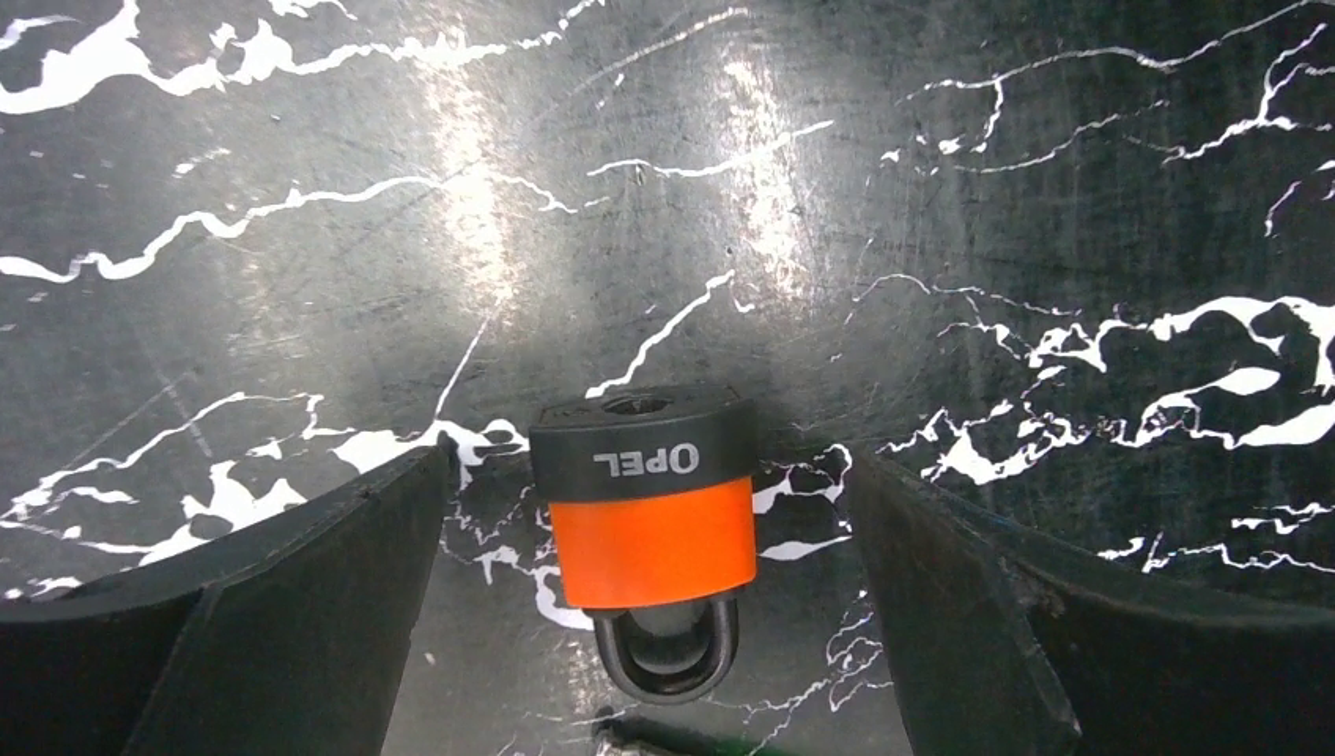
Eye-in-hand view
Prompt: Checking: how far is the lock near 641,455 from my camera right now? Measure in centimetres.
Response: 13.0 centimetres.

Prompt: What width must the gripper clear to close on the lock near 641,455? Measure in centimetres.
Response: 4.1 centimetres.

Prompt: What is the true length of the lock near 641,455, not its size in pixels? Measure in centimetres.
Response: 7.3 centimetres.

